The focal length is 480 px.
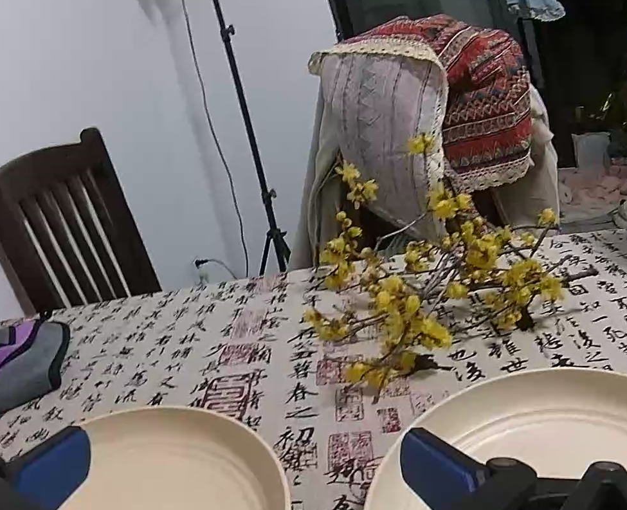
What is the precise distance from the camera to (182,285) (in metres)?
1.411

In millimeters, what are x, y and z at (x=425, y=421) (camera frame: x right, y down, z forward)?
(61, 86, 238)

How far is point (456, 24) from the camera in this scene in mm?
951

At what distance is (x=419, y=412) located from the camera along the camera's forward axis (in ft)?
0.941

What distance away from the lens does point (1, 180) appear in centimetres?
63.5

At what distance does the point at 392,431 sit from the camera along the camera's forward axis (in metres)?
0.274

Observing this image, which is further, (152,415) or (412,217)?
(412,217)

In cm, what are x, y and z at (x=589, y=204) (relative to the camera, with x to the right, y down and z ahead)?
(175.8, -37.2, 266.5)

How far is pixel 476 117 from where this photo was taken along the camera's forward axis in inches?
35.72

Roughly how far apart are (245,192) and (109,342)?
1.304 metres

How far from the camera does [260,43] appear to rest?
1.582m

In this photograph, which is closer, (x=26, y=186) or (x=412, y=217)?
(x=26, y=186)

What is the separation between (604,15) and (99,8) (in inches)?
121.53

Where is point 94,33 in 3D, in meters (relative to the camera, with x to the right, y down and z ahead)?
(-0.560, -0.623, 1.097)

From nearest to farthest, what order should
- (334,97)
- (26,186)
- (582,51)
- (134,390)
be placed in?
(134,390), (26,186), (334,97), (582,51)

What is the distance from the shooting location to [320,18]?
1640mm

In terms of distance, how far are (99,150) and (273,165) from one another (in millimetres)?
791

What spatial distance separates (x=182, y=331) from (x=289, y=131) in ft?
4.351

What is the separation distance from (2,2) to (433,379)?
1.006 meters

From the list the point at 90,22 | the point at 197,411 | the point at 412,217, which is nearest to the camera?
the point at 197,411

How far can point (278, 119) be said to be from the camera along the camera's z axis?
165.8 cm

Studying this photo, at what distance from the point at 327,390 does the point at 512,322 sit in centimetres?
16.2

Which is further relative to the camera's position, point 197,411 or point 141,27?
point 141,27
